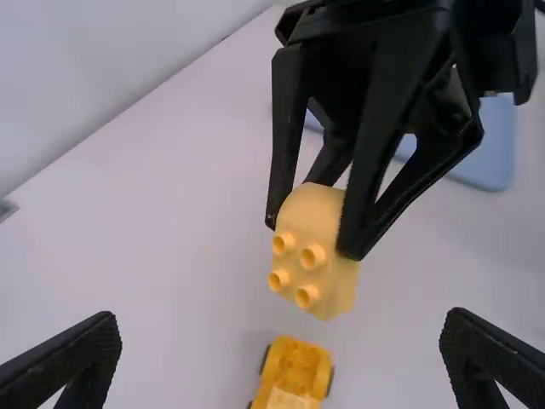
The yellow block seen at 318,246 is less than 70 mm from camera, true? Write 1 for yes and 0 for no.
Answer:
0
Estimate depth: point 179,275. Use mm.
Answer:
355 mm
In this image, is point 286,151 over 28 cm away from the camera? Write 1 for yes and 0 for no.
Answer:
0
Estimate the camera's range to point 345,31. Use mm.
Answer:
124 mm
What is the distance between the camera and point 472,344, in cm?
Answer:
8.0 cm
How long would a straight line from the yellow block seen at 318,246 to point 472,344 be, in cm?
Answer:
5.3 cm
